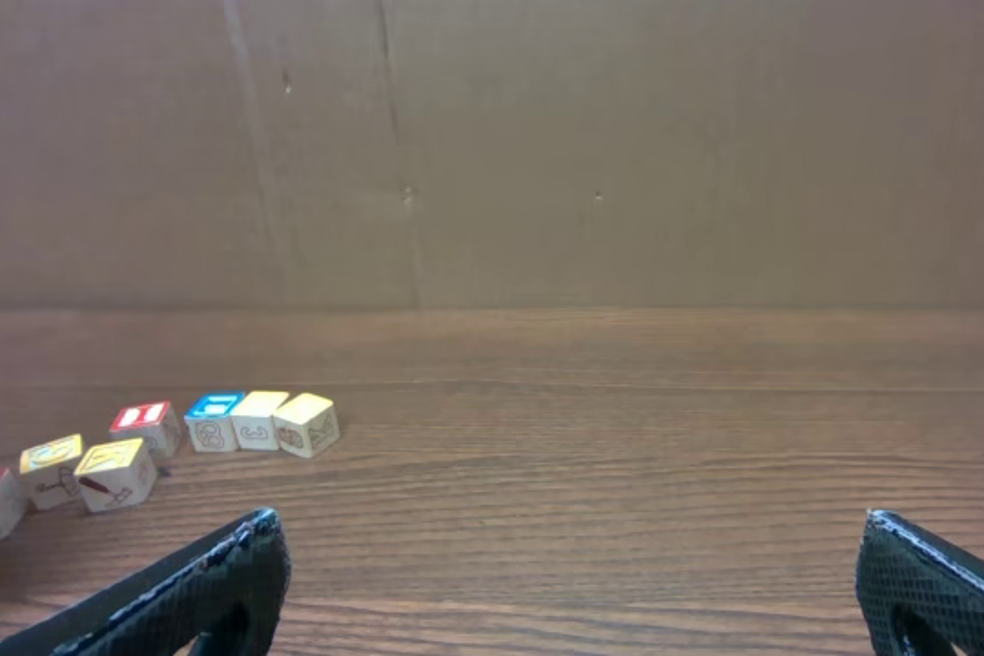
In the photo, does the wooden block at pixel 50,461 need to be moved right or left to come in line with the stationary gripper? right
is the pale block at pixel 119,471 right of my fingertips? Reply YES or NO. NO
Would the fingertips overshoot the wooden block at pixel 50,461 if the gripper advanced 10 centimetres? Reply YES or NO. NO
